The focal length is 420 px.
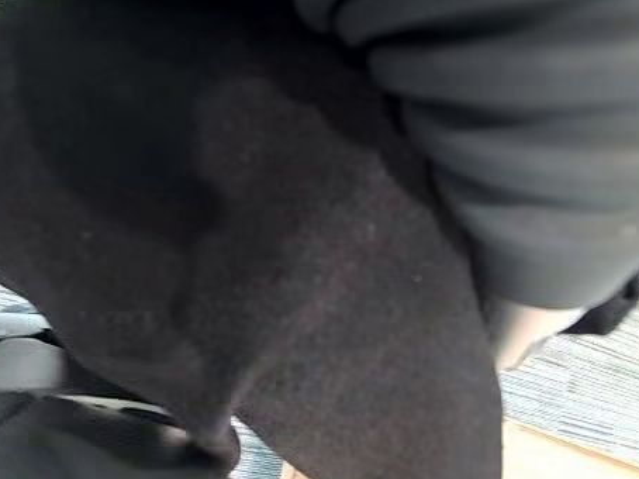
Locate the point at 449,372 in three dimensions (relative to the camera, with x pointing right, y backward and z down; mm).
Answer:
(25, -84, 26)

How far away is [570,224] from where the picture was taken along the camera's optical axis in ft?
0.227

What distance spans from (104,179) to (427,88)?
57 millimetres

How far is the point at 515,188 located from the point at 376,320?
0.032 metres

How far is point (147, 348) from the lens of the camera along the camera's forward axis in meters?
0.076

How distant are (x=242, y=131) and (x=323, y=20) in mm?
22

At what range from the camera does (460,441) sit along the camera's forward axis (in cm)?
8.8

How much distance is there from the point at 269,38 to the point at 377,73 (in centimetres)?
2.2

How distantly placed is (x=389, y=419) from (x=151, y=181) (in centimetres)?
6.5

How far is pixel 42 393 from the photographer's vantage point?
12.4cm

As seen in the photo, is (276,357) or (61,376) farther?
(61,376)

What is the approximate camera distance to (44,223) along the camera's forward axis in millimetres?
76

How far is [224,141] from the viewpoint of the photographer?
76mm

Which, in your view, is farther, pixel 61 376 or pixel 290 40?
pixel 61 376

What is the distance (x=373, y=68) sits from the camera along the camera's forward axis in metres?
0.066

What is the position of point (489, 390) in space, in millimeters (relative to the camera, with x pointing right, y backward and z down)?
(34, -88, 31)

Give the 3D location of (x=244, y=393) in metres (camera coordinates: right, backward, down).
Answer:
(-0.014, -0.079, 0.030)

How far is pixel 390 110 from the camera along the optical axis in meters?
0.073

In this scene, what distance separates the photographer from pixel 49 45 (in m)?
0.077

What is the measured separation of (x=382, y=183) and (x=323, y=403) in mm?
43

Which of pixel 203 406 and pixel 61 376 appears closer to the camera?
pixel 203 406
